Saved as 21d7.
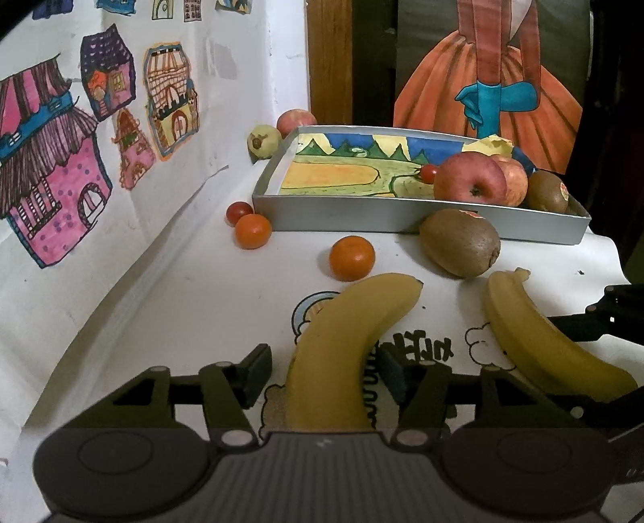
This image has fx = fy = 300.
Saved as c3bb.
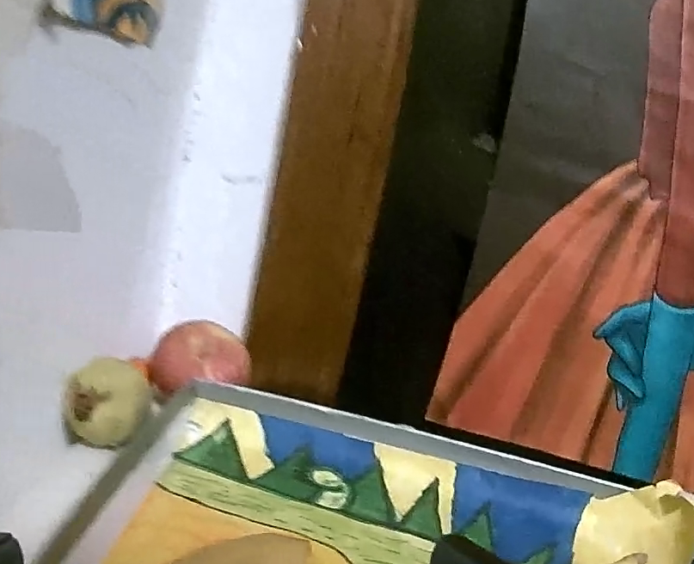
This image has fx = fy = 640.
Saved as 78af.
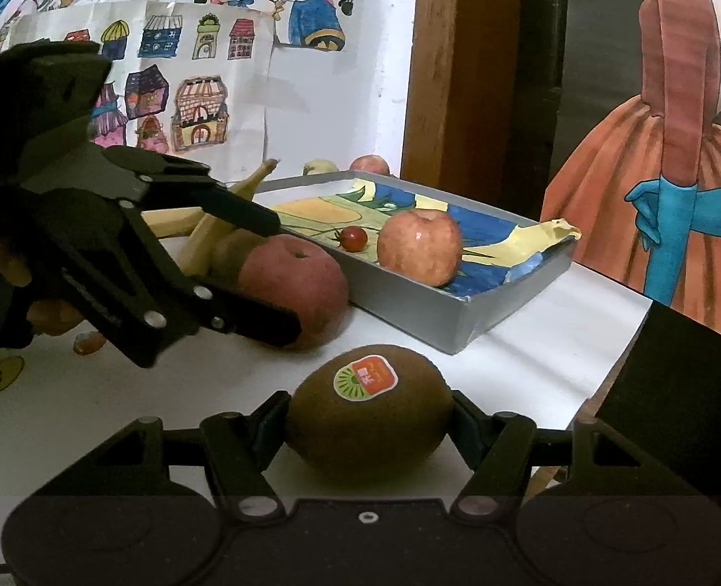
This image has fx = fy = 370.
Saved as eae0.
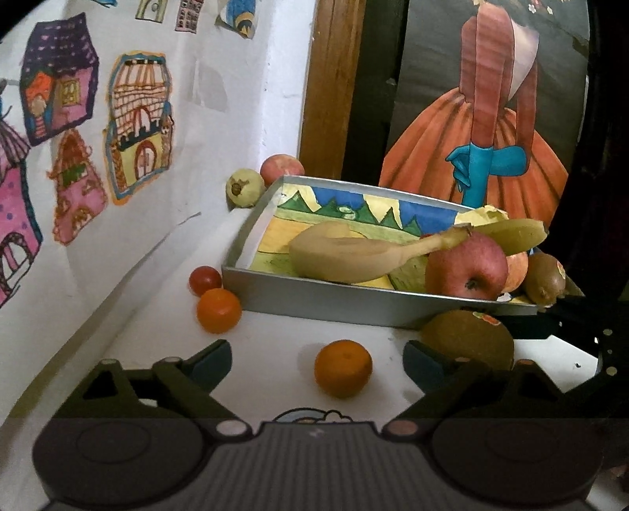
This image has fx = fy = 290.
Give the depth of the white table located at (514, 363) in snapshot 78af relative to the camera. About 21.6 centimetres from the camera.
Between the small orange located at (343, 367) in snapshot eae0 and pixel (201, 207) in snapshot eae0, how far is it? Just about 23.6 centimetres.
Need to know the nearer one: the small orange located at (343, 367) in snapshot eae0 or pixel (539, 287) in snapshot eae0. The small orange located at (343, 367) in snapshot eae0 is closer to the camera.
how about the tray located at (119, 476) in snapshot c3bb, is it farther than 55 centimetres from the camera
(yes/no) No
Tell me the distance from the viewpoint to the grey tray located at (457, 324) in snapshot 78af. Close to 20.5 centimetres.
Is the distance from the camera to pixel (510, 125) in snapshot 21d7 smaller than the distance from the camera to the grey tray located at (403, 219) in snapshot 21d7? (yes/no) No
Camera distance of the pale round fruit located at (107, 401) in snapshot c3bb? Roughly 33.2 centimetres from the viewpoint.
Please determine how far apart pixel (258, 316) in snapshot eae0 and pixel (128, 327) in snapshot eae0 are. 9.9 centimetres or so.
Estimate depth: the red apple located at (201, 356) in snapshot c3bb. Estimated at 40.3 centimetres.
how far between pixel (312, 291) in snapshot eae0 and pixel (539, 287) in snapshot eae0 23.6 centimetres or so.
